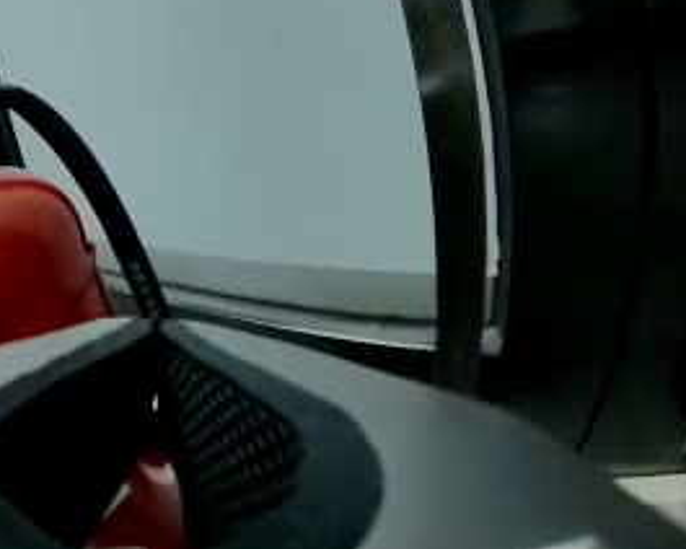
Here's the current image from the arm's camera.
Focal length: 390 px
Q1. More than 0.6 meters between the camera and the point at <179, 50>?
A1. No

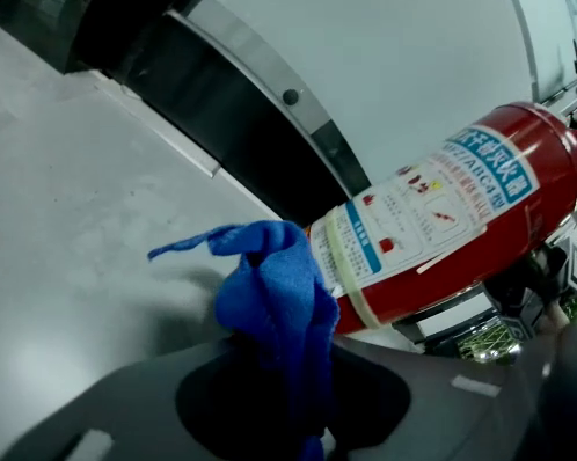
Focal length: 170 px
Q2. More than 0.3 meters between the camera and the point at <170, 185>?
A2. No

